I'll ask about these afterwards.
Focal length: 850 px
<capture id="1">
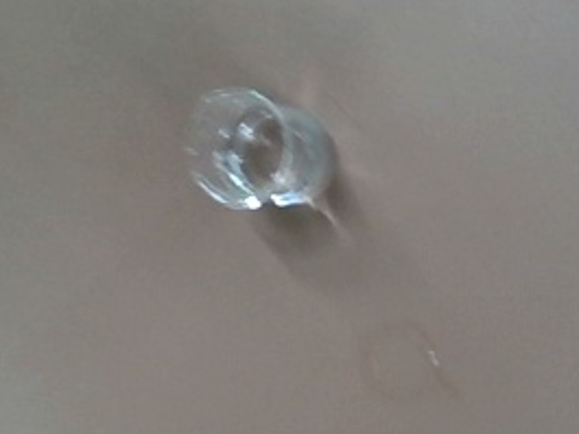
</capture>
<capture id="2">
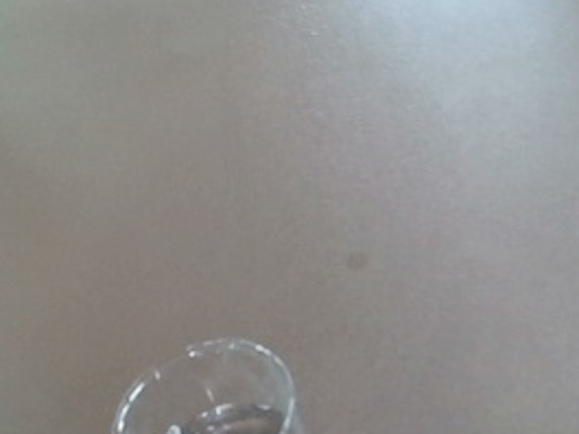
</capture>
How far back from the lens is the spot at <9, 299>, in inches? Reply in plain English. The depth is 14.2 inches.
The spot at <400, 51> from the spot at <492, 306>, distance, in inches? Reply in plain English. About 7.3 inches, straight-line.
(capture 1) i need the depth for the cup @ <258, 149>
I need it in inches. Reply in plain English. The depth is 16.3 inches.
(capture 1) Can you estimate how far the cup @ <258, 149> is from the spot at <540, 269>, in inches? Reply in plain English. Somewhere around 5.6 inches.
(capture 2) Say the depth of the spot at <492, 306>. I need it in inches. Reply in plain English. 11.6 inches, roughly.
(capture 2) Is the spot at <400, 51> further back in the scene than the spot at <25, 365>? yes
